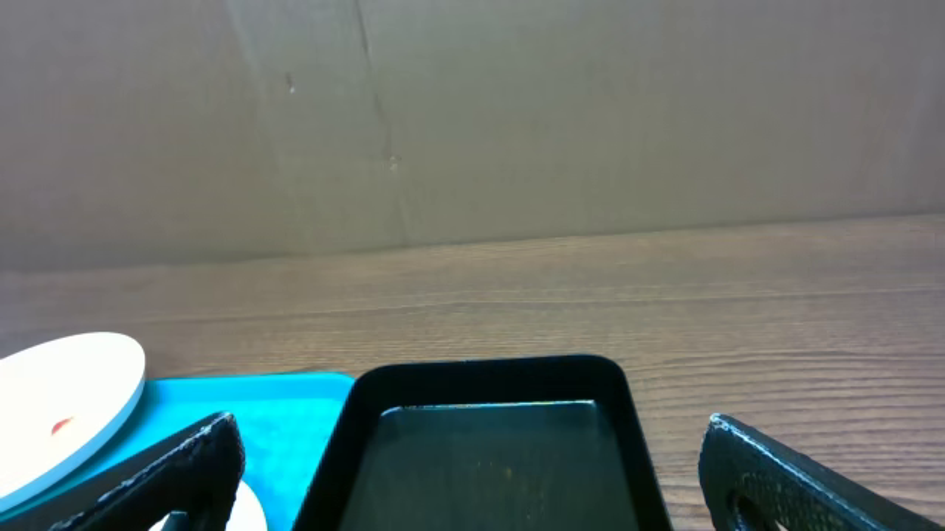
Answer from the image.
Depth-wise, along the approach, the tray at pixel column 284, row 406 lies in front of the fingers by 0.230m.
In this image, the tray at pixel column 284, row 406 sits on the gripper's left.
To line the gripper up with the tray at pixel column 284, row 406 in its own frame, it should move 0.150m left and 0.194m down.
